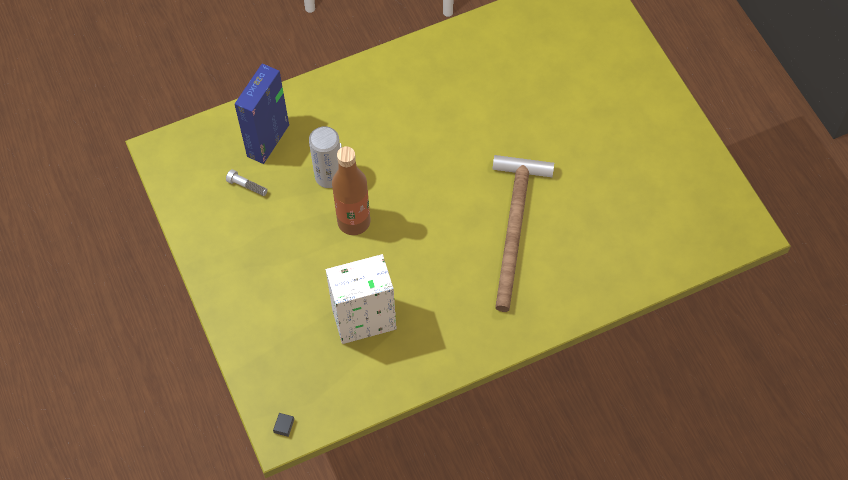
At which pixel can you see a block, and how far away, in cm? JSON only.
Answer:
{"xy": [283, 424], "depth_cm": 232.6}

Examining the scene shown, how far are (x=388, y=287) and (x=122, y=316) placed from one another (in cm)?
134.1

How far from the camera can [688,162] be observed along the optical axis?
256.9cm

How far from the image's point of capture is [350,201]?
7.862 ft

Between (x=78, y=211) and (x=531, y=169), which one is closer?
(x=531, y=169)

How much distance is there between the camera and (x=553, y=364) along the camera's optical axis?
11.003ft

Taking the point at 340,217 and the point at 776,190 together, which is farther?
the point at 776,190

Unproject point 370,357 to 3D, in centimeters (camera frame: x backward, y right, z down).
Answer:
(-239.6, -9.2, 20.1)

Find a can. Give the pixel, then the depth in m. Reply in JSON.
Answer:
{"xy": [324, 154], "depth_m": 2.443}

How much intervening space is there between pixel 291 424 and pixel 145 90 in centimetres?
165.6

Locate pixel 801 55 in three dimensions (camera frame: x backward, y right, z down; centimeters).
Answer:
(-362.2, 97.8, -47.8)

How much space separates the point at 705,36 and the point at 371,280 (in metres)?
1.841

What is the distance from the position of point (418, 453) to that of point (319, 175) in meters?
0.976

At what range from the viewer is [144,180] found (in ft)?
8.413

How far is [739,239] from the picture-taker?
2493mm

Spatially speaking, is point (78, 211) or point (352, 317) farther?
point (78, 211)

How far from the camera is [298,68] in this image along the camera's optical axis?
376.0cm

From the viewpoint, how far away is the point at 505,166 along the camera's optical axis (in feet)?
8.347

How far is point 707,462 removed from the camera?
10.616ft
